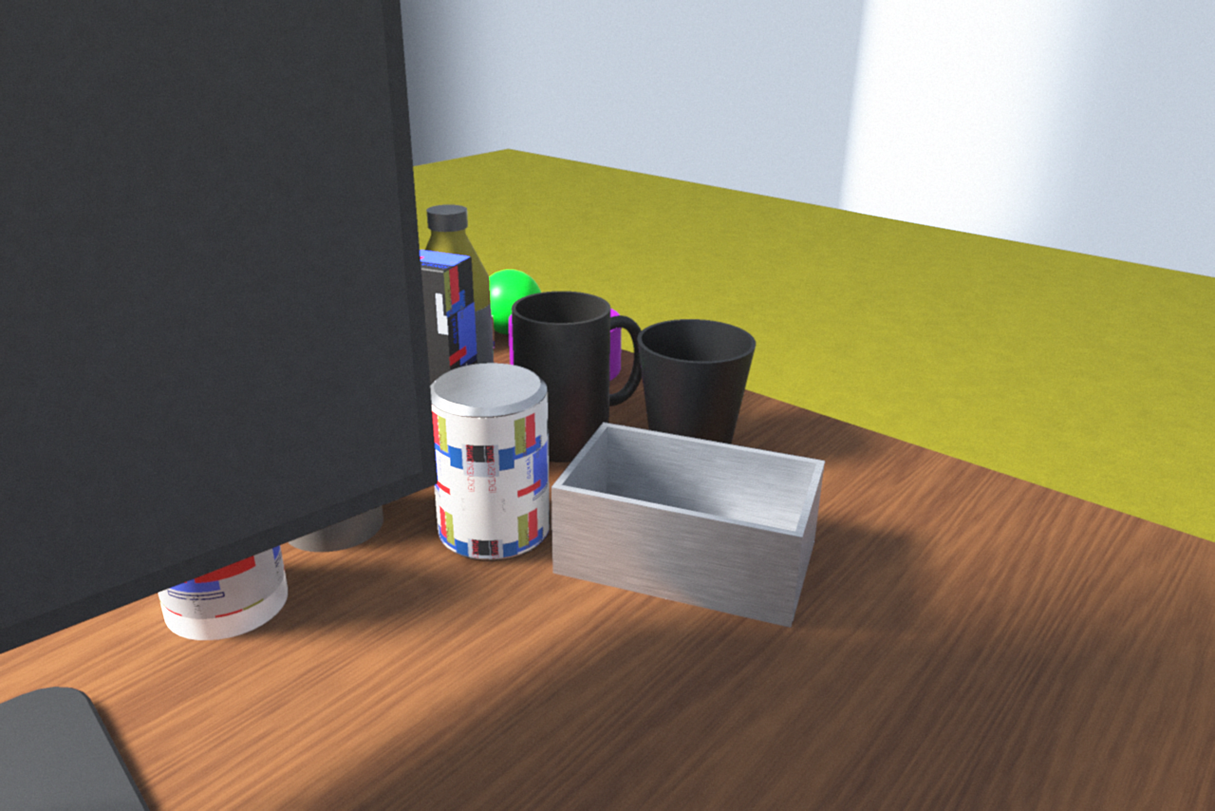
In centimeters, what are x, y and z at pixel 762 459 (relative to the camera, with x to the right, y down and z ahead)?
(10.1, 3.5, 59.5)

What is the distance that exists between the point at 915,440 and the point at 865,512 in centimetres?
221.5

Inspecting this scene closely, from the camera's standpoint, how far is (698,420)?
2.221 ft

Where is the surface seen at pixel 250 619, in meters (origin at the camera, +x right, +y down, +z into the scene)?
(-0.204, 0.122, 0.524)

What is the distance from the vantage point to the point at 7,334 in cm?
33.0

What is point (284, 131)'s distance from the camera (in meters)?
0.372

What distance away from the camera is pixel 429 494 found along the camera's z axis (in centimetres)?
66.3

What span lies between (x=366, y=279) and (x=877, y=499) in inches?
16.20

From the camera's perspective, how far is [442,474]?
57.1 centimetres

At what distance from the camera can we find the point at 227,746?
17.71 inches

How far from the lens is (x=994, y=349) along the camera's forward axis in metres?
3.386

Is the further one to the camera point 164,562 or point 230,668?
point 230,668

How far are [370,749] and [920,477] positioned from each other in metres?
0.444

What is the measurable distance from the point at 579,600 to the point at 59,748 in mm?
274

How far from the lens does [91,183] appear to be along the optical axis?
1.089ft

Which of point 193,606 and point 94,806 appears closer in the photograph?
point 94,806

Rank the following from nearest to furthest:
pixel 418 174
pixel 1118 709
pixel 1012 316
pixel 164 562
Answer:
pixel 164 562
pixel 1118 709
pixel 1012 316
pixel 418 174
